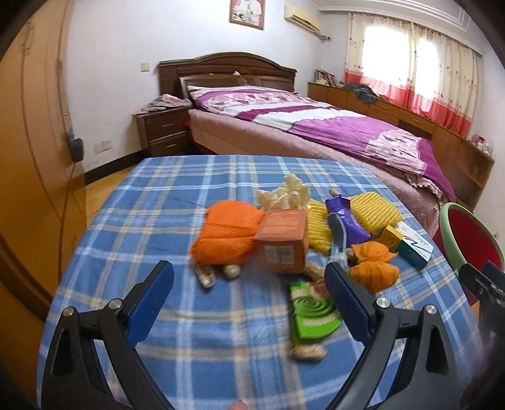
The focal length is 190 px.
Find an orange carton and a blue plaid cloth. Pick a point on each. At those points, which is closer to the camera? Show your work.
Orange carton: at (281, 239), depth ≈ 16.4 cm
Blue plaid cloth: at (214, 348), depth ≈ 12.7 cm
Compare the depths: 12.7 < 16.4
Closer: blue plaid cloth
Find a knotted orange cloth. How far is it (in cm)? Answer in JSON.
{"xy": [225, 241], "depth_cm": 18.6}
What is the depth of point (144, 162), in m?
0.388
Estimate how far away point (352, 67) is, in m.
2.310
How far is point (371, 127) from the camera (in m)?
1.183
